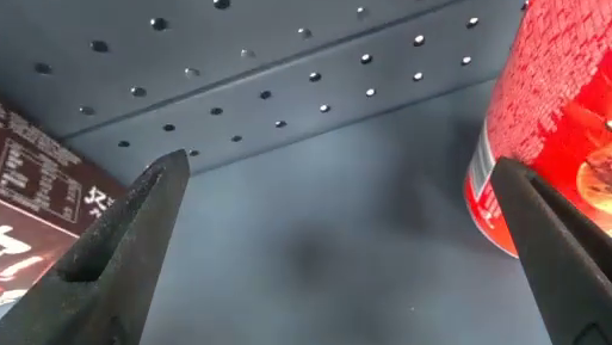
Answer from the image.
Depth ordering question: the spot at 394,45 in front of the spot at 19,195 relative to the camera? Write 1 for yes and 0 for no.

0

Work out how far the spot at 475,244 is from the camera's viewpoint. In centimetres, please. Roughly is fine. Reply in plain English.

From the lens, the spot at 475,244 is about 17 cm away.

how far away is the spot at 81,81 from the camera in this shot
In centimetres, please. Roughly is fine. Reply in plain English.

From where the picture was taken, the spot at 81,81 is about 16 cm away.

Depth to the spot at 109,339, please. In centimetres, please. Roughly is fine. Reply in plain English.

From the viewpoint of this photo, the spot at 109,339 is 8 cm away.

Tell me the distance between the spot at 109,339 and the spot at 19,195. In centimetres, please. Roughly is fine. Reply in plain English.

Going straight from the spot at 109,339 to the spot at 19,195 covers 9 cm.

